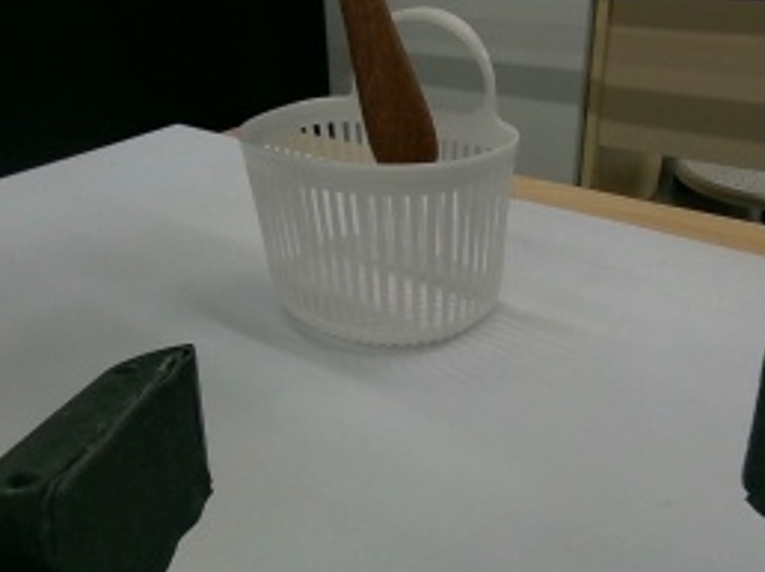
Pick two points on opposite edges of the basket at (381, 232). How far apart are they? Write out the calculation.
Physical size ≈ 12.4 cm
Edge pixels: (259, 211), (513, 154)
Size in pixels = sqrt((513 - 259)^2 + (211 - 154)^2) = 260 px
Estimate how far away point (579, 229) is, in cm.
42.6
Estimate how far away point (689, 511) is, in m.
0.23
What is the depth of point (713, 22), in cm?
123.7
